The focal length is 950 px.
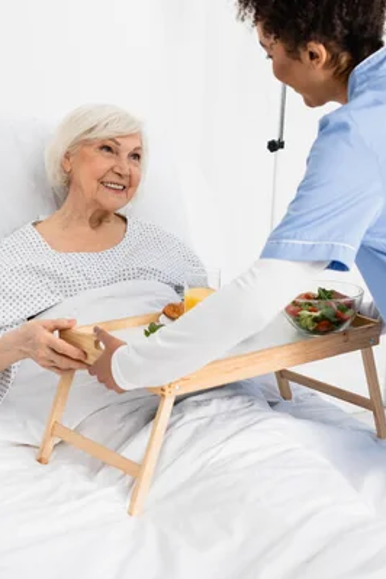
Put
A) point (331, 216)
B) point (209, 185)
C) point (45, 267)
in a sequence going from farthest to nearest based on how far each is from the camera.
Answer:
point (209, 185)
point (45, 267)
point (331, 216)

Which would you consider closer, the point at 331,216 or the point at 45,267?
the point at 331,216

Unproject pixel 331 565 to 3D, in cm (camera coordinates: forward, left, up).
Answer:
(124, -18, -36)

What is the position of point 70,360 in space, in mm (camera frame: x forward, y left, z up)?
(1688, 218, -126)

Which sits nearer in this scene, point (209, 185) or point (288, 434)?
point (288, 434)

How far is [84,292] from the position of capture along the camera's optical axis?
2.05 metres

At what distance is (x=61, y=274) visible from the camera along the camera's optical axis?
6.81 ft

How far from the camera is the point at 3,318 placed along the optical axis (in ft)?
6.46

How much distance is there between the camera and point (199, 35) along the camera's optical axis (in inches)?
110

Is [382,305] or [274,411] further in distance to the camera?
[274,411]

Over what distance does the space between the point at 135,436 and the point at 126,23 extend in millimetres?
1425

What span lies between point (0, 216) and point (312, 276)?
44.6 inches

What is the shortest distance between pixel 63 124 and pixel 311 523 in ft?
3.96

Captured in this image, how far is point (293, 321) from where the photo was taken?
176 cm

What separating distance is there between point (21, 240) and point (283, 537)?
1050 millimetres

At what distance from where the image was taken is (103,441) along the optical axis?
1781 millimetres

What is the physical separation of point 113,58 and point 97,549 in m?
1.66

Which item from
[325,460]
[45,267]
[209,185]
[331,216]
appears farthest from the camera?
[209,185]

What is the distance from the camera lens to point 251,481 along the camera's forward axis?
1.50 meters

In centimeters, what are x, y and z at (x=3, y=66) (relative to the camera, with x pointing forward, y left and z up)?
(254, 51, 60)

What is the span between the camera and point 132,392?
74.1 inches

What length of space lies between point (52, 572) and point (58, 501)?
234mm

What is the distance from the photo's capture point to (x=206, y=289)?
1.83m
